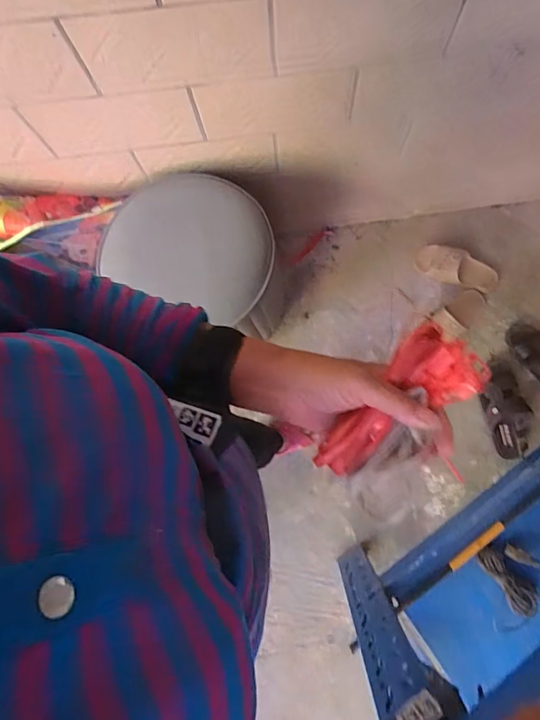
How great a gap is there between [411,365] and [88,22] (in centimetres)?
65.5

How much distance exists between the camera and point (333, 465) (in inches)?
13.17

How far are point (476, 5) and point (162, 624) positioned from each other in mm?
837

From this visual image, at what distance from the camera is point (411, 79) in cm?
74.6

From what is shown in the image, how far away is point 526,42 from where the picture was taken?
694 millimetres

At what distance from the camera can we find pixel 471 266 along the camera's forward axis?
1.246 meters

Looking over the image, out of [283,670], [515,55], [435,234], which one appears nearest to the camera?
[515,55]

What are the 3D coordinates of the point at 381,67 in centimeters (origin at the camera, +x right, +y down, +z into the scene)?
(19.1, -50.2, 71.9)

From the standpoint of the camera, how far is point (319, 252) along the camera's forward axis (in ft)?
4.318

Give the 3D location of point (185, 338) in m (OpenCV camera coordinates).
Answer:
(-0.062, -0.018, 0.348)

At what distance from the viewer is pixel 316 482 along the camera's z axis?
1.240m

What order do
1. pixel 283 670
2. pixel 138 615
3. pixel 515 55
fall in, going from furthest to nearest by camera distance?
pixel 283 670 → pixel 515 55 → pixel 138 615

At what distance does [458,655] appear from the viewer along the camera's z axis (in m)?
0.844

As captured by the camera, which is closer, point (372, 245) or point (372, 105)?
point (372, 105)

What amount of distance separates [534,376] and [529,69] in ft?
2.506

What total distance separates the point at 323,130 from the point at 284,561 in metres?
1.055

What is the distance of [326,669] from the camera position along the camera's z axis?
46.16 inches

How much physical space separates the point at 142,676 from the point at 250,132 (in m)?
0.885

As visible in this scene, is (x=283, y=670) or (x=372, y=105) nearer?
(x=372, y=105)

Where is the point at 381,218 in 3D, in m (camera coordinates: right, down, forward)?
(0.340, -0.429, 1.299)

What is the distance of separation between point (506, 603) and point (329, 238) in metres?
0.992

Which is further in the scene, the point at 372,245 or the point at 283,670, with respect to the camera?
the point at 372,245

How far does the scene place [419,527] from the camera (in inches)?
47.76
